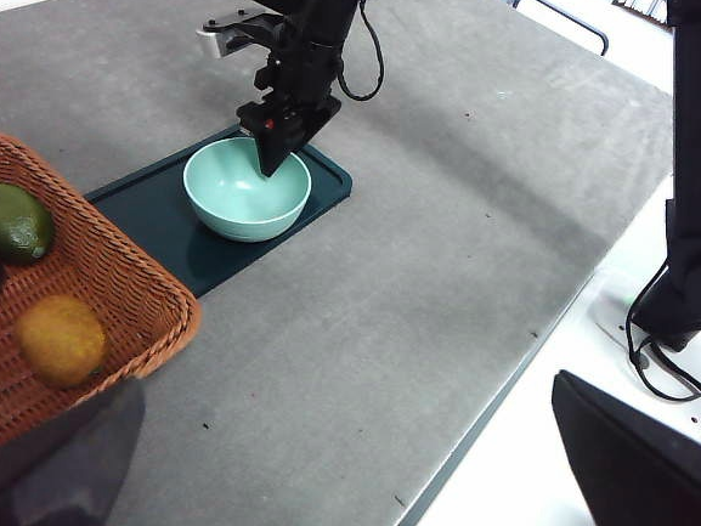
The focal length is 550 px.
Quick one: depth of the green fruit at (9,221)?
approximately 44.4 centimetres
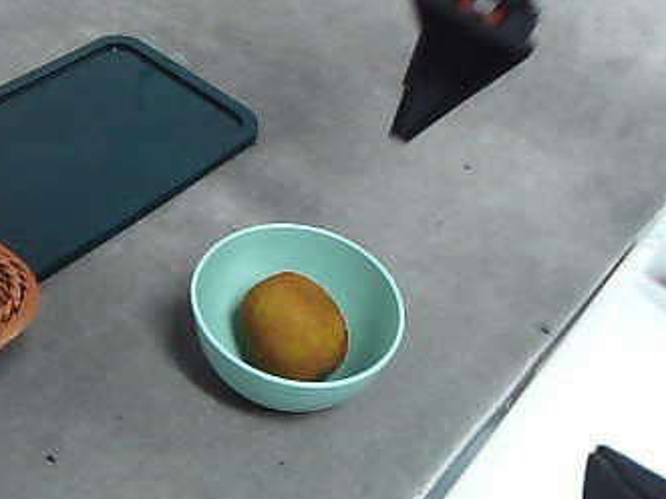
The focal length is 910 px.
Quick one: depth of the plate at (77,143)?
approximately 63.8 centimetres
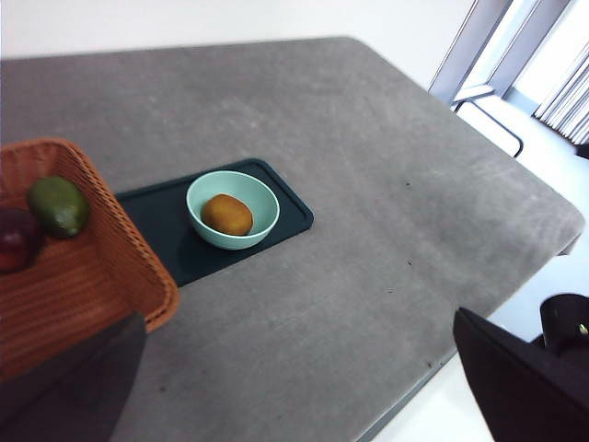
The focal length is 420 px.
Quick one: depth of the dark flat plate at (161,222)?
approximately 55.8 centimetres
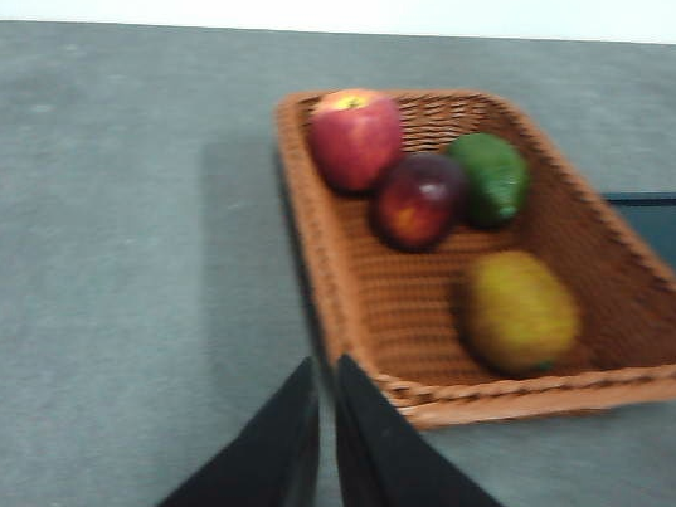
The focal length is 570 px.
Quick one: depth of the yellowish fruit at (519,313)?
approximately 29.4 centimetres
